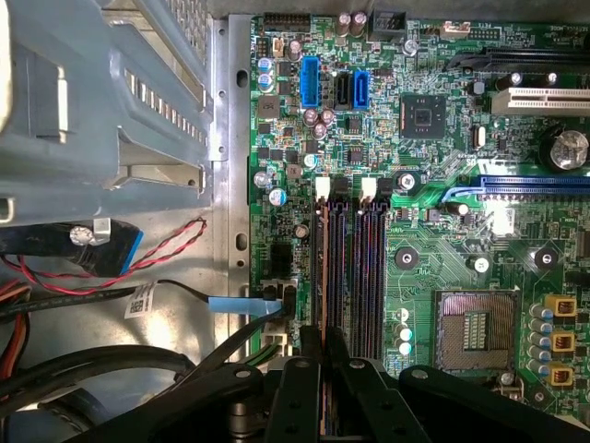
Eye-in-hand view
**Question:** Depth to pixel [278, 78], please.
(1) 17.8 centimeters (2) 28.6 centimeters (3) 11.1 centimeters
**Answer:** 1

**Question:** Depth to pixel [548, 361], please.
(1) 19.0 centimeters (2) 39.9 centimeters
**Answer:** 1

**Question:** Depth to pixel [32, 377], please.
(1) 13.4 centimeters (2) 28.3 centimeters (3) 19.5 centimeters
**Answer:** 1

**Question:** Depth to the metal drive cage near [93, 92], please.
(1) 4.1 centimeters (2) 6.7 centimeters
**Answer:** 2

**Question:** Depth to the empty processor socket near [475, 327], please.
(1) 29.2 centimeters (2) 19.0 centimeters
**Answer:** 2

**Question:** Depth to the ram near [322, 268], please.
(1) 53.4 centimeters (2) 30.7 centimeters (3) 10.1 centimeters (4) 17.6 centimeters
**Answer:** 4

